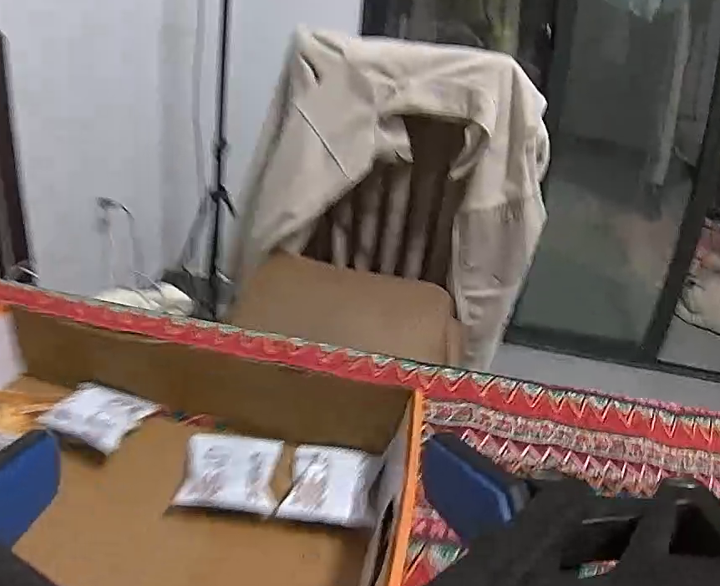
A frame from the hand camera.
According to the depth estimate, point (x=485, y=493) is 0.1 metres from the camera.
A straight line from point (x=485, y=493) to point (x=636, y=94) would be 2.3 metres long.
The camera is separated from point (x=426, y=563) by 0.4 metres.
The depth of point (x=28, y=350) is 0.4 metres.
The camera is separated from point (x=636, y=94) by 2.0 metres.
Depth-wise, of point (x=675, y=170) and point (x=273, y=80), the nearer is point (x=273, y=80).
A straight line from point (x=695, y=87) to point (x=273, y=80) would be 1.5 metres long.
